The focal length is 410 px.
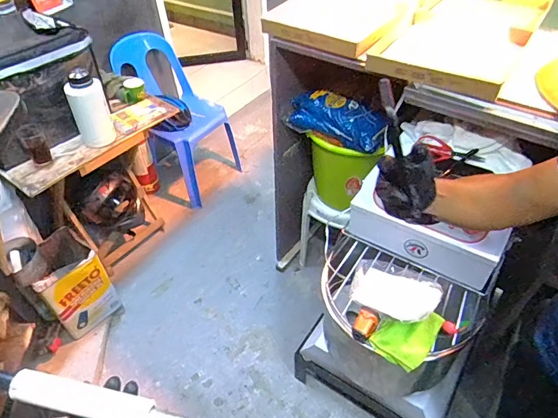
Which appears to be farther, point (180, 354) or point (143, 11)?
point (143, 11)

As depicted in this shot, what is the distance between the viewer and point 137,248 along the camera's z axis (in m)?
2.021

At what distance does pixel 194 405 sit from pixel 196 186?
3.402ft

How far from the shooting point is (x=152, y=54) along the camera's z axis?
7.227 ft

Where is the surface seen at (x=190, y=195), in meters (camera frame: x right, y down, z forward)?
(-0.461, -0.072, 2.133)

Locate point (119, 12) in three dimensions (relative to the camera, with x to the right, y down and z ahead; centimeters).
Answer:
(-75.6, -93.4, 192.6)

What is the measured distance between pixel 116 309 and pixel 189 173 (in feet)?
2.403

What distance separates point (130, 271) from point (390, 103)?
4.683ft

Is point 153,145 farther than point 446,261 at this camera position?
Yes

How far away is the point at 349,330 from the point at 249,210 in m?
1.222

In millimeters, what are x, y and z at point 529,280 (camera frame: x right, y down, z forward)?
(660, 188, 1120)

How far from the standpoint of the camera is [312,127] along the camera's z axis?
1.367 m

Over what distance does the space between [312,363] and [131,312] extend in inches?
33.81

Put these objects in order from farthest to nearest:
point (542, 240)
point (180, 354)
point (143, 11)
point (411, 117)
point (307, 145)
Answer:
1. point (143, 11)
2. point (180, 354)
3. point (307, 145)
4. point (411, 117)
5. point (542, 240)

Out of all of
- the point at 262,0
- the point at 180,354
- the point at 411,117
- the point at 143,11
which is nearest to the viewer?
the point at 411,117

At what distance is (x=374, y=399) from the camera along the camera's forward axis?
4.457 feet

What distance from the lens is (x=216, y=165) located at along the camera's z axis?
2426mm

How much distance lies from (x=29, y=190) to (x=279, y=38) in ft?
3.179

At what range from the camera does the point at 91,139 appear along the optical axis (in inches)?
59.26

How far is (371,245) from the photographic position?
1.130 metres

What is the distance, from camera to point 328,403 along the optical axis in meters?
1.517

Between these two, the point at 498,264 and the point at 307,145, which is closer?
the point at 498,264

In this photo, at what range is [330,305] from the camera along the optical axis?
3.627ft
